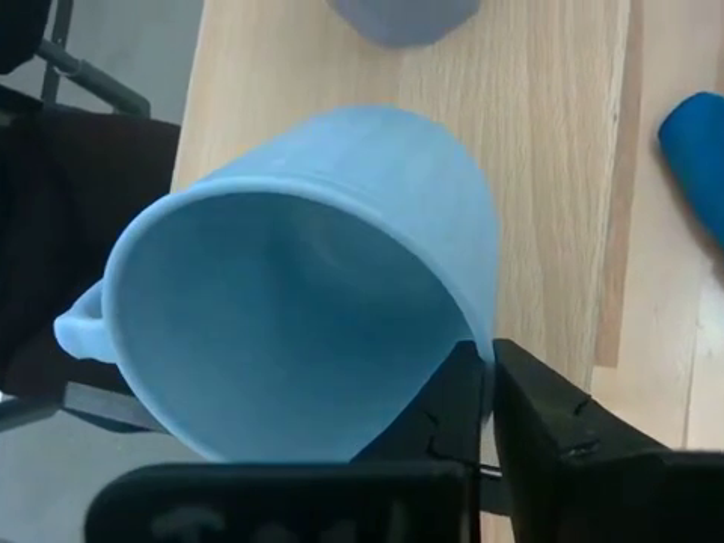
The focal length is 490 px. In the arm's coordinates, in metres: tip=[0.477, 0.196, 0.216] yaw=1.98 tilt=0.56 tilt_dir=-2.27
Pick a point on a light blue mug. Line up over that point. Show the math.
Light blue mug: at (294, 287)
Where the gripper would land: (539, 347)
Error right in the picture ~ -0.068 m
Error up in the picture ~ 0.021 m
Picture right, in the arm's axes = (cos(yaw), sin(yaw)) = (cos(1.98), sin(1.98)) = (-0.398, 0.917)
Picture up, in the arm's axes = (-sin(yaw), cos(yaw)) = (-0.917, -0.398)
Move = error right * picture right + error up * picture up = -0.068 * (-0.398, 0.917) + 0.021 * (-0.917, -0.398) = (0.008, -0.071) m
Goal = tip + move = (0.477, 0.196) + (0.008, -0.071) = (0.485, 0.125) m
Distance to move = sqrt(0.008**2 + (-0.071)**2) = 0.071 m
Lined up before the move (within 0.02 m)? 0.071 >= 0.02, so no
